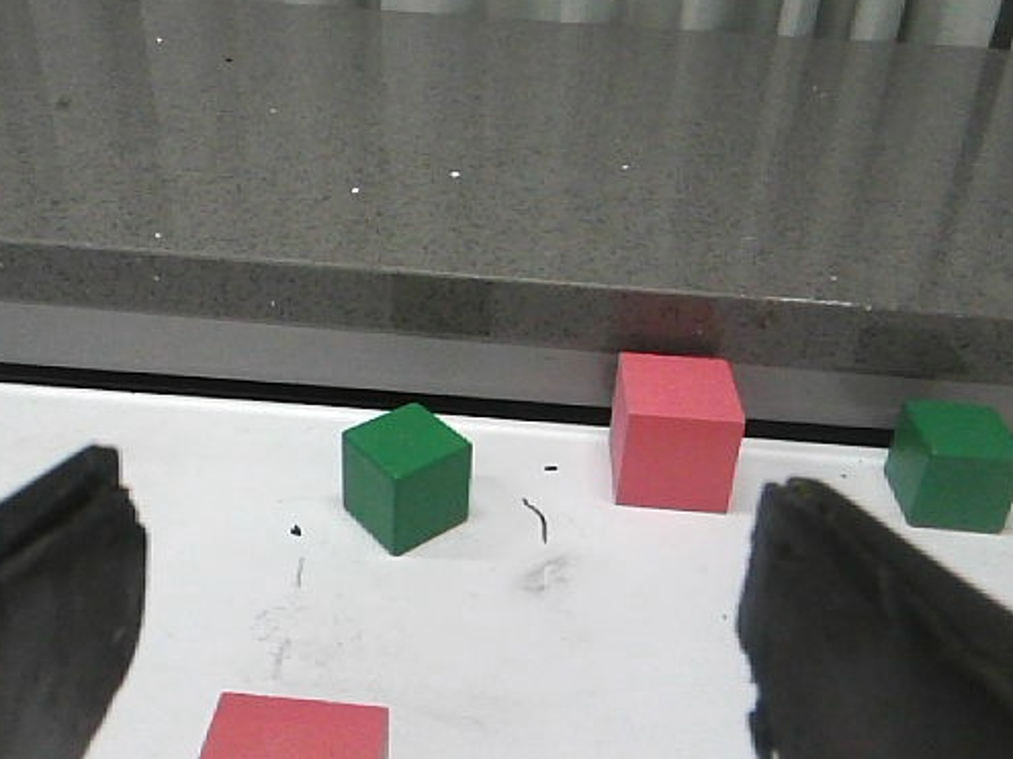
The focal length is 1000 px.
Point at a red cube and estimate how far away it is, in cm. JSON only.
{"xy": [678, 414], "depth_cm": 51.0}
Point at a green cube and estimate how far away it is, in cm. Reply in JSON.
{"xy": [406, 461], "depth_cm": 48.5}
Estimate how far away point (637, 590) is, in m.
0.48
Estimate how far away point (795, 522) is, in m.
0.10
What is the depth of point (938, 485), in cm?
52.1
